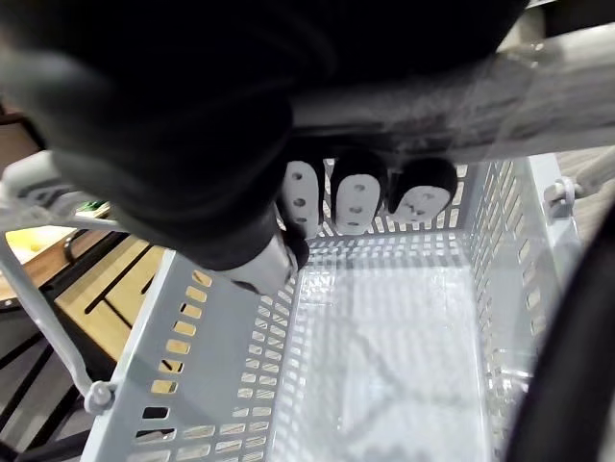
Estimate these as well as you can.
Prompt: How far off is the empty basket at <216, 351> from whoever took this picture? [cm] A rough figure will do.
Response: around 26cm

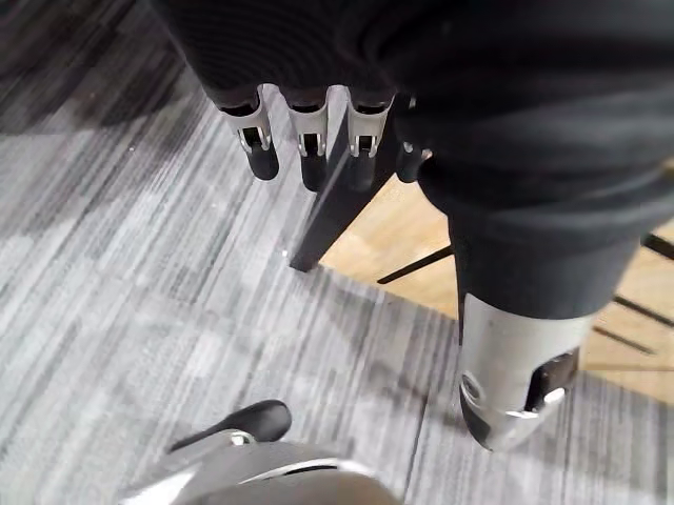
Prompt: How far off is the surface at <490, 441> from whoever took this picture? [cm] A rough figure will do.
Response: around 16cm

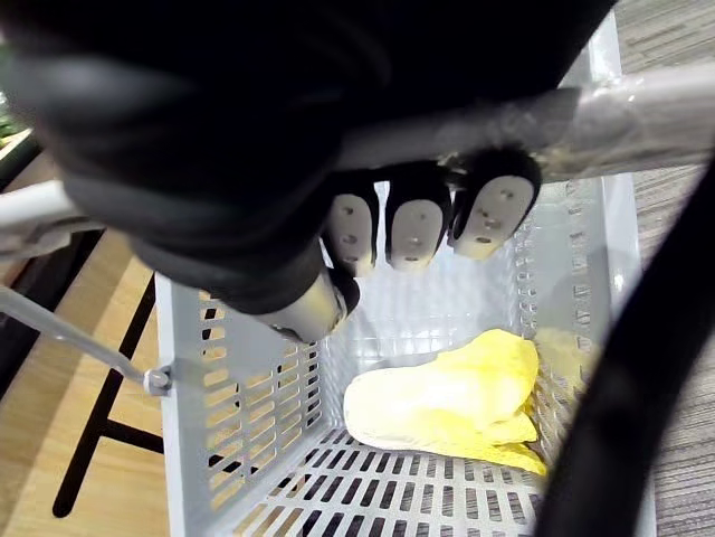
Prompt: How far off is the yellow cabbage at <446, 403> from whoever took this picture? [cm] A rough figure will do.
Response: around 29cm

